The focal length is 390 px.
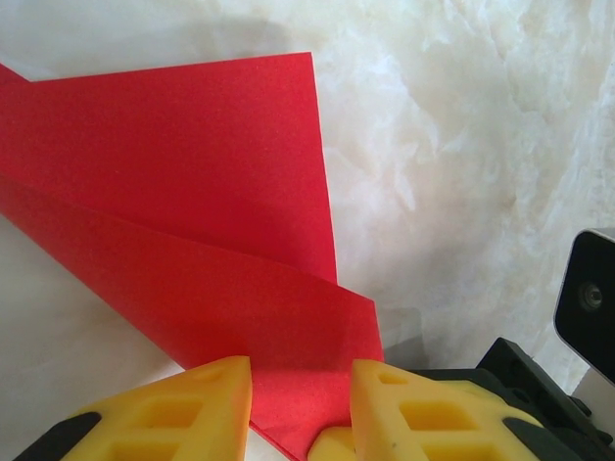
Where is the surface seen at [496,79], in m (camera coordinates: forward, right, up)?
(0.173, 0.085, 0.067)

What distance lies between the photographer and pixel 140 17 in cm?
8.0

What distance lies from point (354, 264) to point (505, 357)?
2.67 inches

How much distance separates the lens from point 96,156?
0.237ft

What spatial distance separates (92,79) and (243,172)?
35 millimetres

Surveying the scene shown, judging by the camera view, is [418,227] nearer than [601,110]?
Yes

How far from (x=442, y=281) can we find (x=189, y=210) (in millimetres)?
123

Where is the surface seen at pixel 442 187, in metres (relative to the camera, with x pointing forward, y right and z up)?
(0.159, 0.055, 0.018)

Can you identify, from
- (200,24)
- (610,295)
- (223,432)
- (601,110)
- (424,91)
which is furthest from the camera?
(601,110)

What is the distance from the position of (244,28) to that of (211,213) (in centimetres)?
4.7

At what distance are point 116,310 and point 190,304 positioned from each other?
0.02 m

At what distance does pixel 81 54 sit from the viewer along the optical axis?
74 millimetres

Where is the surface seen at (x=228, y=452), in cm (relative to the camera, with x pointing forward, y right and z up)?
(6.9, -1.4, -4.1)

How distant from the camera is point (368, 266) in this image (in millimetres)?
138

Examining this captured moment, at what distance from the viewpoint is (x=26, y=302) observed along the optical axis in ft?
0.24

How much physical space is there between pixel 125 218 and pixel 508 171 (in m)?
0.18

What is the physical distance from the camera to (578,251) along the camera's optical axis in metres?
0.12

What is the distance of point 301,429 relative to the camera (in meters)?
0.10

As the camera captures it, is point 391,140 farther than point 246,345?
Yes

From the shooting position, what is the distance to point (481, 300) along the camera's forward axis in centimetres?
19.4

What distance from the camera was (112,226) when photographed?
0.240 ft

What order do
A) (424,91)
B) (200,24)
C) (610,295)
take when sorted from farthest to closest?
(424,91)
(610,295)
(200,24)

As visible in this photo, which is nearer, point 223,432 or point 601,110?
point 223,432
